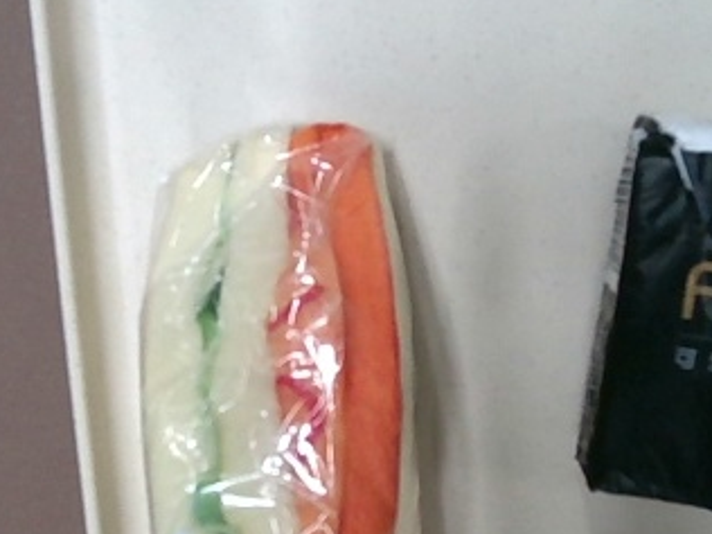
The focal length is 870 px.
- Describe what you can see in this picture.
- A sandwich in clear wrapping lies on a pale surface with a raised edge, with part of a black packet to its right.
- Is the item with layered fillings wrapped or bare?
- It is wrapped in clear plastic film.
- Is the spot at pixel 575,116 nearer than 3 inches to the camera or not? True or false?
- False.
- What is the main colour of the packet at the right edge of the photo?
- Black
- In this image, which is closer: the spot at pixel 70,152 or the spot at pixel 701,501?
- The spot at pixel 701,501.
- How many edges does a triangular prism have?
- Nine edges
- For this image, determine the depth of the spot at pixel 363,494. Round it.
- 6 inches.
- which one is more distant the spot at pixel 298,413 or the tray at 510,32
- The tray at 510,32.
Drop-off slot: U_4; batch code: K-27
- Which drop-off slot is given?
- The drop-off slot is U_4.
